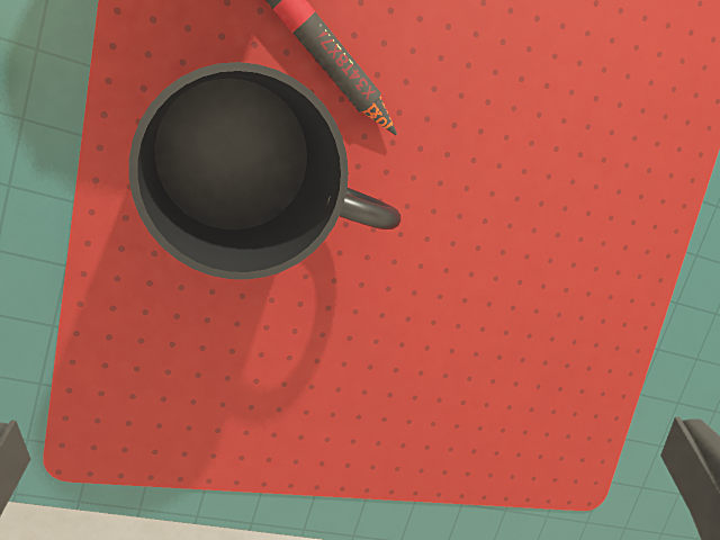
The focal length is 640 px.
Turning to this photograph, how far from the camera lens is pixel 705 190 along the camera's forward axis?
1.293ft

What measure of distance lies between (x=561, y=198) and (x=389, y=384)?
14.8 cm

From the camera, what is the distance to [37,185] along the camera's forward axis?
1.013ft

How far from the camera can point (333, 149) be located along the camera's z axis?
254mm

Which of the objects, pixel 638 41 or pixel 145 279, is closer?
pixel 145 279

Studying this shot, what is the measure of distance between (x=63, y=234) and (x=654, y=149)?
1.083 ft

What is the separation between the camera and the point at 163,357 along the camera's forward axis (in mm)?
342

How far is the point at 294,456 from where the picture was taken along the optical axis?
1.230 ft

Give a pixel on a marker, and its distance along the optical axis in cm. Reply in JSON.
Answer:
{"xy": [333, 59], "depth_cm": 31.0}

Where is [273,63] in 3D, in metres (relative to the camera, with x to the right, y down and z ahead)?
(-0.043, -0.102, 0.318)

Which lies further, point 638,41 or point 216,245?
point 638,41

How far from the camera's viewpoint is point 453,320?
1.236 ft

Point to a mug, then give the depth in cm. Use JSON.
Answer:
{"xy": [243, 172], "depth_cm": 32.4}

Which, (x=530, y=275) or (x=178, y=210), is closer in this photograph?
(x=178, y=210)

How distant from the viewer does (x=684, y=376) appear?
0.429 metres

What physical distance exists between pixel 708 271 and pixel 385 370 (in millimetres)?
220

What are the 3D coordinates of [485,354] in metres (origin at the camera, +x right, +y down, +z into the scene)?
(0.076, 0.051, 0.387)

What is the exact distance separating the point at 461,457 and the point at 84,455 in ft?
0.721

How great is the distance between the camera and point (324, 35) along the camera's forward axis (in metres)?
0.306
